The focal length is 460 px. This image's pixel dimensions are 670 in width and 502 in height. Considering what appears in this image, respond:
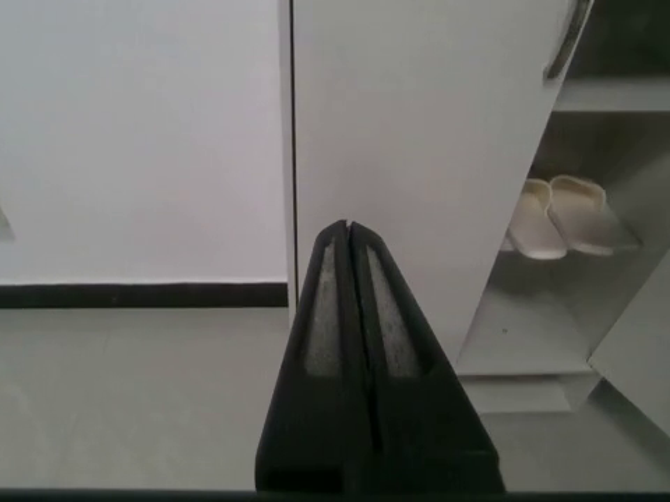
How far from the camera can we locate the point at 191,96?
76.9 cm

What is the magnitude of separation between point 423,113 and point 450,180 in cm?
9.7

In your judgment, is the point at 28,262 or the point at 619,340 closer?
the point at 619,340

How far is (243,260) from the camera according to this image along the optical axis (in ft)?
3.350

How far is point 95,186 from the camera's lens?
86.8cm

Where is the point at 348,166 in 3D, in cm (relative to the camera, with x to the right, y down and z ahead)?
(1.5, -9.6, 52.1)

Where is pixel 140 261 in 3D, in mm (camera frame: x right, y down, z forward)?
(-436, 23, 1001)

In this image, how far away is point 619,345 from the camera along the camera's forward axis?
78.8 cm

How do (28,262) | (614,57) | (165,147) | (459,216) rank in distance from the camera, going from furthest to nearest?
(28,262) → (165,147) → (614,57) → (459,216)

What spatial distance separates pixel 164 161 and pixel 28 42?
273mm

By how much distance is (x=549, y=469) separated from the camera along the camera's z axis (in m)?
0.892

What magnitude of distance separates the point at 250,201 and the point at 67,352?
1.797 feet

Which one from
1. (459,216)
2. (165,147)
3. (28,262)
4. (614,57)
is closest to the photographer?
(459,216)

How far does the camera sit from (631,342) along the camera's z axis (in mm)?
767

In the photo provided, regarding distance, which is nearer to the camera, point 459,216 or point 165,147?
point 459,216

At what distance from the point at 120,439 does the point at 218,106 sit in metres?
0.664

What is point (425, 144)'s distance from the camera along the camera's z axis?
20.15 inches

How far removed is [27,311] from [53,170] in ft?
1.409

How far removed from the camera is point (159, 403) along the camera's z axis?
3.032ft

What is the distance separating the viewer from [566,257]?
3.150 ft

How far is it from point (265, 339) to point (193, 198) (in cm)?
36.5

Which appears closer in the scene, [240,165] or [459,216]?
[459,216]

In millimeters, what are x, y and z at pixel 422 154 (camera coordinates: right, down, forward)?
(98, -109, 521)
